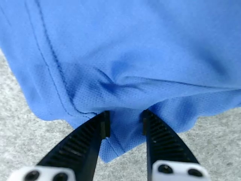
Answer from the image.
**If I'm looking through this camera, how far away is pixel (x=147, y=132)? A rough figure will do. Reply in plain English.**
About 10cm from the camera.

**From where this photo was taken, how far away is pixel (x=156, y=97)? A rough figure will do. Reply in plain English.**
The camera is 11cm from pixel (x=156, y=97).

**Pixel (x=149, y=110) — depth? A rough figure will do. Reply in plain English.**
Looks like 12cm.

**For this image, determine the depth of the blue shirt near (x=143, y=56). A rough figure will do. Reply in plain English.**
That's 10cm.

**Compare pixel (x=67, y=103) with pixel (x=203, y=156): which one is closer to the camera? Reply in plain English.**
It looks like pixel (x=67, y=103) is nearer.

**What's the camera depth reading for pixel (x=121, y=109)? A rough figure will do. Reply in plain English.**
Depth: 12cm.

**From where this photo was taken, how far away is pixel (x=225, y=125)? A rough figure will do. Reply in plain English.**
Roughly 13cm from the viewpoint.

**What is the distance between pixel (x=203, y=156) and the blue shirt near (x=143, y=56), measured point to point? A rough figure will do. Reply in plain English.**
Estimated: 11cm.

